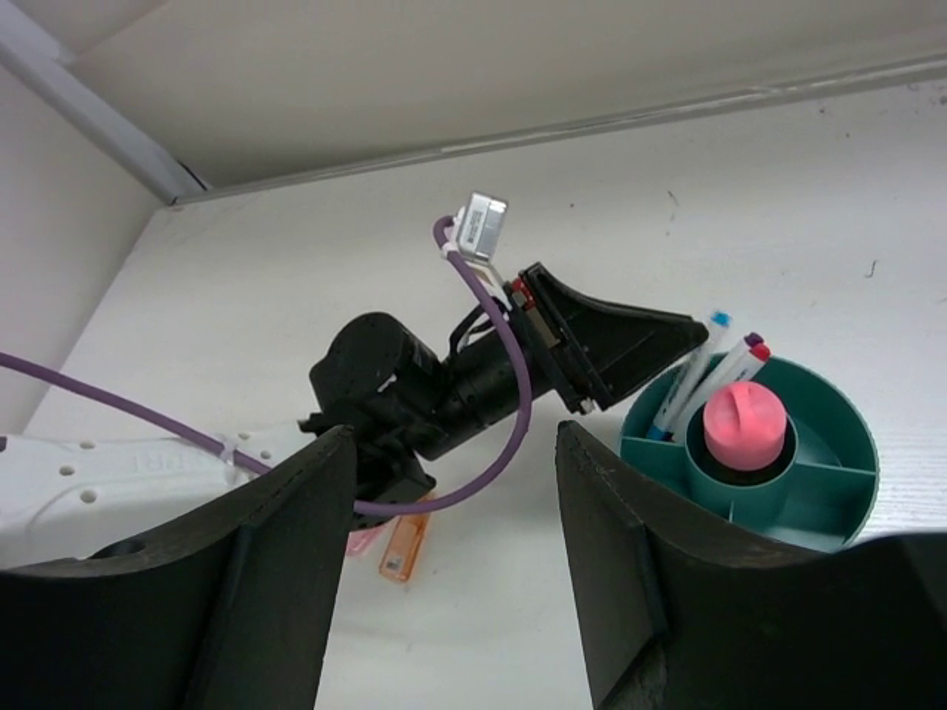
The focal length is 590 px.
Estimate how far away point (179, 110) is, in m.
0.88
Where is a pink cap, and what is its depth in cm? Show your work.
Pixel: (745, 417)
Edge pixels: (745, 382), (745, 469)
Apparent size = 469 − 382 = 87 px
Actual size ≈ 4.9 cm
Distance = focal length × actual size ÷ apparent size = 590 × 4.9 ÷ 87 = 33.2 cm
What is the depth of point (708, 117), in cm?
64.9
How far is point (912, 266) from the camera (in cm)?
48.1
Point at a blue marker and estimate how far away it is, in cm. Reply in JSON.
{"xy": [691, 370], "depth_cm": 38.4}
